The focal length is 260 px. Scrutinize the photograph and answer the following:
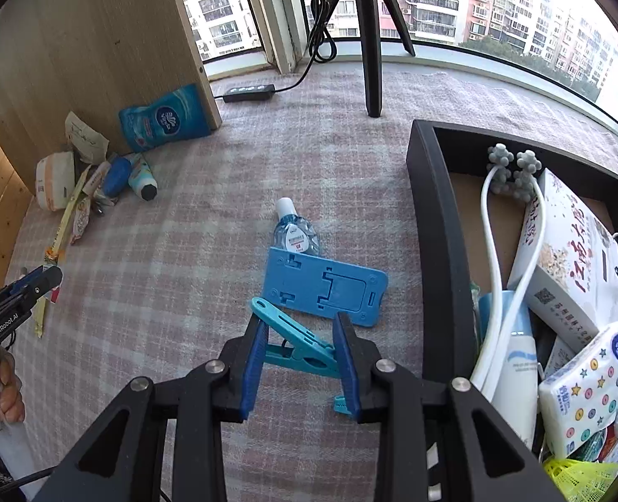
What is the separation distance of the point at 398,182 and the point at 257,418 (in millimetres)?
204

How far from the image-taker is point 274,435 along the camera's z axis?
135mm

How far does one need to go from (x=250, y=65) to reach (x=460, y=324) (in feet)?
1.279

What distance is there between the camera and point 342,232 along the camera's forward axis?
186mm

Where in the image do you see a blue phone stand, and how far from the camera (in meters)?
(324, 285), 0.157 meters

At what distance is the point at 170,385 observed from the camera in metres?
0.068

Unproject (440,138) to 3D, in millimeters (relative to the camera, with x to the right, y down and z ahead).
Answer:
(101, -86, 165)

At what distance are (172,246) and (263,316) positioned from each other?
0.473ft

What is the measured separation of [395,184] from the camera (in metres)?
0.196

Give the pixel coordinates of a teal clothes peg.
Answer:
[295,344]

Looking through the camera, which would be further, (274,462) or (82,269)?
(82,269)

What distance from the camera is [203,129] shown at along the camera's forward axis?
0.811 ft

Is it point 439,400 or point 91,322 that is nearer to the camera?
point 439,400

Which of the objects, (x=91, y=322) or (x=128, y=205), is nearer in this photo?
(x=91, y=322)

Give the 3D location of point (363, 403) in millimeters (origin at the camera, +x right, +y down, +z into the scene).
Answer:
(16, 45, 66)

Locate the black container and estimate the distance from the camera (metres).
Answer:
[441, 231], 0.129 metres

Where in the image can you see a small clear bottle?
(295, 231)

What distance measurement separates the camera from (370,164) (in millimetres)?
207

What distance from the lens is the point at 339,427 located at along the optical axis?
13.3cm

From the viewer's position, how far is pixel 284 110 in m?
0.253

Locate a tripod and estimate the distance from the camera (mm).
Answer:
(370, 47), 180 mm

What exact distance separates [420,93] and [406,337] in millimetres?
271
